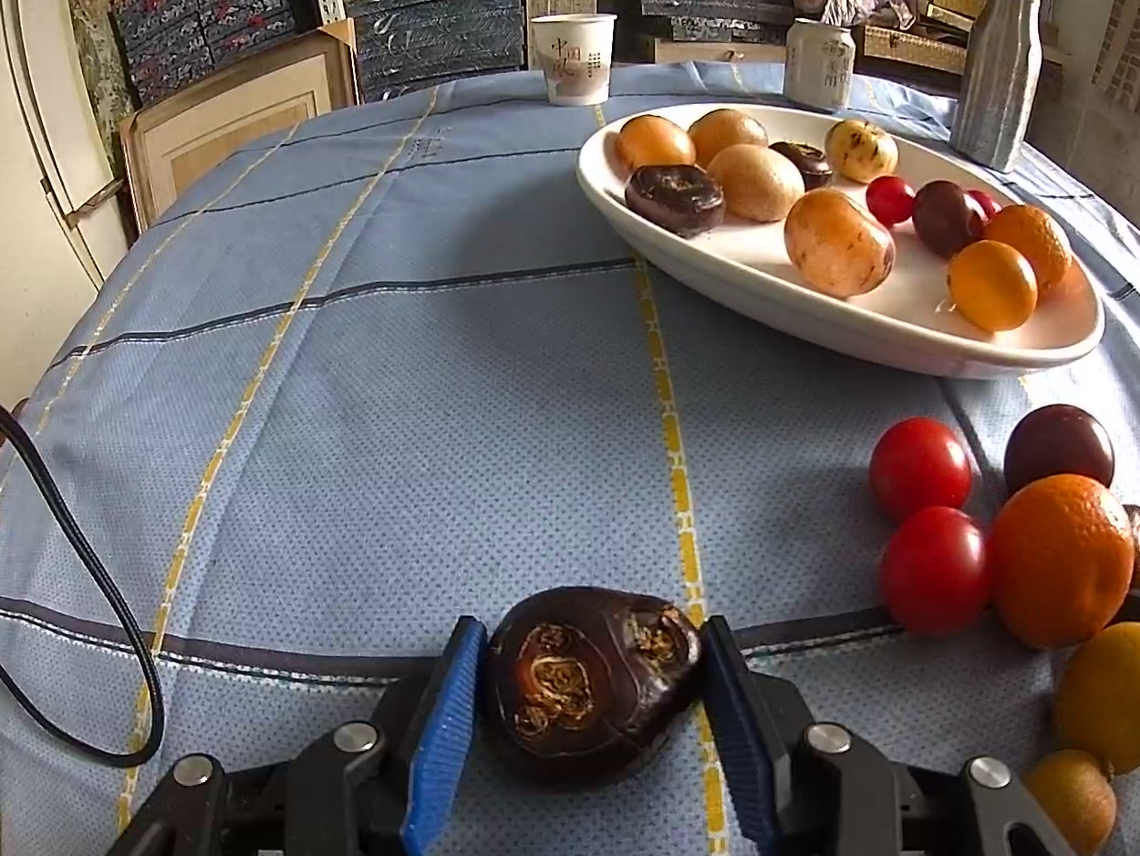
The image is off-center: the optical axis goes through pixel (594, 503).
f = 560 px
Input: Find the paper cup in the camera frame (x right, y down, z forward) and report its coordinates in metres.
Output: [-0.012, -0.365, 0.351]
Input: Estimate the camera-relative 3D coordinates of the dark chestnut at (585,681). Units: metres. Axes: x right, y down, z forward.
Output: [-0.001, 0.035, 0.101]
